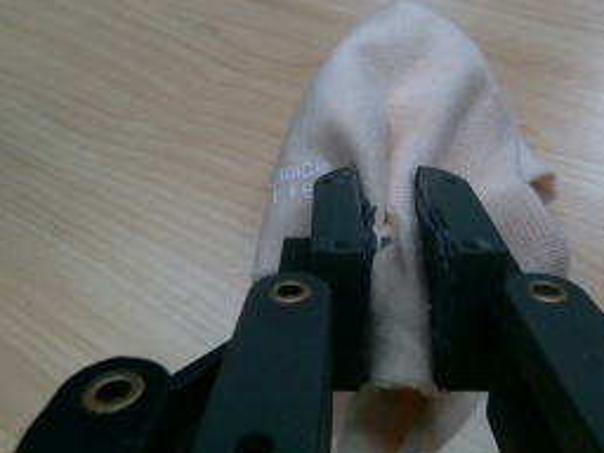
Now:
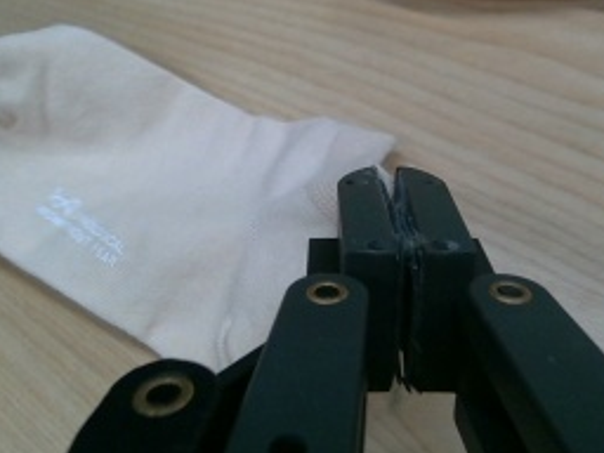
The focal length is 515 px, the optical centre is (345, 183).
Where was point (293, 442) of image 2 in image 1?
on the gripper
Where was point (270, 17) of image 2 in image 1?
[193, 209]
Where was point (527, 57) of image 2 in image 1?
hidden
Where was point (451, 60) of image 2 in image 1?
hidden
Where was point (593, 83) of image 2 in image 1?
hidden
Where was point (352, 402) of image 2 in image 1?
on the gripper
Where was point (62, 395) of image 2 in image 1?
out of view
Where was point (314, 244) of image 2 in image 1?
on the gripper
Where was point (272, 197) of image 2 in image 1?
hidden
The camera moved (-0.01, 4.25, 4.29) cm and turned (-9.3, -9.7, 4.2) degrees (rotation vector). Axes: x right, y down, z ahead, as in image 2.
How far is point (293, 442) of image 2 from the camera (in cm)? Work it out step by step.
In image 1: it moves with the camera, so can't triangulate
Depth: about 4.8 cm
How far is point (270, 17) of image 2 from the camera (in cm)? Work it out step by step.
In image 1: (193, 209)
Lens distortion: small
With the camera's turn undone = (193, 209) rotated by (9.3, 9.7, -4.2) degrees = (283, 133)
Shift in y = 133 - 17 = 116 px
Pixels from centre = 133 - 183 = -50 px
Depth = (focal length * move down - pixels from centre * move ahead) / shift = (515 * 4.25 - (-50) * 4.29) / 116 = (2188.75 - (-214.5)) / 116 = 2403.25 / 116 = 20.7 cm
